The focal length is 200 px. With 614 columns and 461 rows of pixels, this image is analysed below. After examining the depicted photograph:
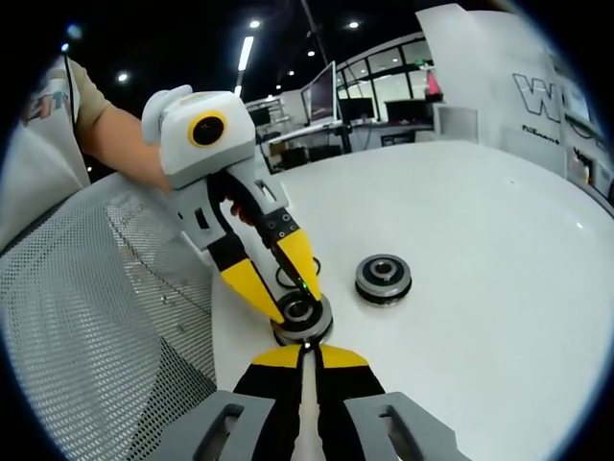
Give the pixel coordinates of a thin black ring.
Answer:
(283, 274)

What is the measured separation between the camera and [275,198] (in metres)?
0.14

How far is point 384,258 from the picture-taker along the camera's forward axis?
154mm

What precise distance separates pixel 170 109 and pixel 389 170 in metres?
0.42

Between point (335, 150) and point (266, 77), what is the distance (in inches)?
100.77

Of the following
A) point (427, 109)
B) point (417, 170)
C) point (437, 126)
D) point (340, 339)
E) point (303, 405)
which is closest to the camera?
point (303, 405)

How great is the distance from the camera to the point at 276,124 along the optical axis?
335.7 cm

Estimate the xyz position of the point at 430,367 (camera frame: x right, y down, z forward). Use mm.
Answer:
(73, 75, 90)

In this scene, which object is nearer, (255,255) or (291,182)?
(255,255)

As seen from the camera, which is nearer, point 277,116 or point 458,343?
point 458,343

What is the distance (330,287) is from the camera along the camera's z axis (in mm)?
167

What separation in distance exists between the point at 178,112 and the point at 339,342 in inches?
7.26

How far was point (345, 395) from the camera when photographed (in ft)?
0.20

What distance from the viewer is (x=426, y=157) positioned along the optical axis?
1.567 ft

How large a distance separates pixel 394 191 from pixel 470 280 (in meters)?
0.21

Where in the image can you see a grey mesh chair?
[106, 316]

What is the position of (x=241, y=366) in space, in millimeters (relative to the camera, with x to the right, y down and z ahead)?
(-48, 86, 118)

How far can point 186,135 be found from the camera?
0.10m

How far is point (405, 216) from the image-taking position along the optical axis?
0.23m
